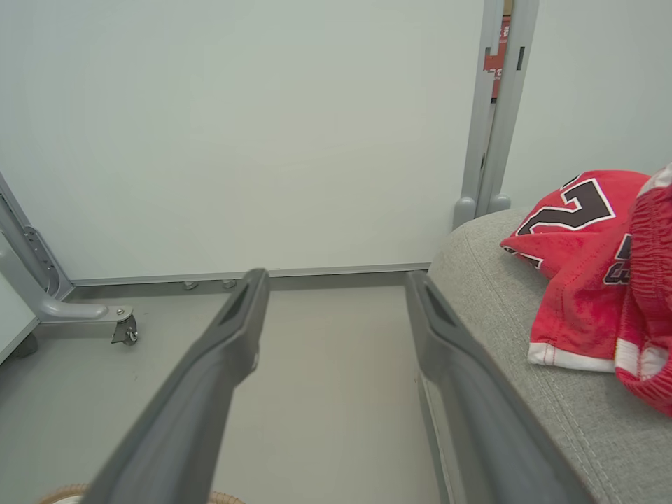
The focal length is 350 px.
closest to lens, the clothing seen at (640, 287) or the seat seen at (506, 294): the clothing
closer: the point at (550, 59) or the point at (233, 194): the point at (550, 59)
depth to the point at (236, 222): 74 cm
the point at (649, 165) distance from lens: 66 cm
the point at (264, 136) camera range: 64 cm
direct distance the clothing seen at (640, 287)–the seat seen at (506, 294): 12 cm
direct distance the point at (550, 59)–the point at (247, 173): 57 cm
